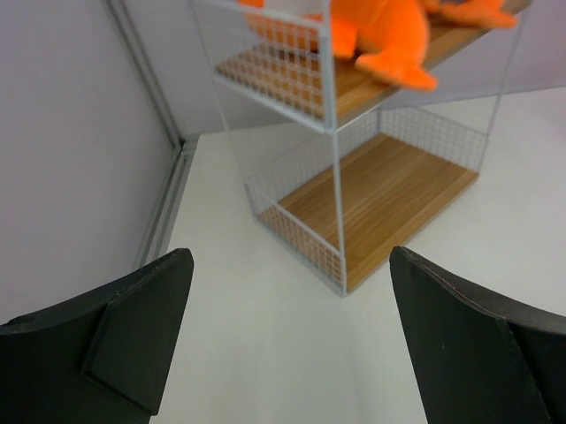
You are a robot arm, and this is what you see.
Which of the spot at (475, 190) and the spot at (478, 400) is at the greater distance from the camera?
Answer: the spot at (475, 190)
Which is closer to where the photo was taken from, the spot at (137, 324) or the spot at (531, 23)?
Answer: the spot at (137, 324)
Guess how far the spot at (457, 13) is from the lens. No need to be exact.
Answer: 326 mm
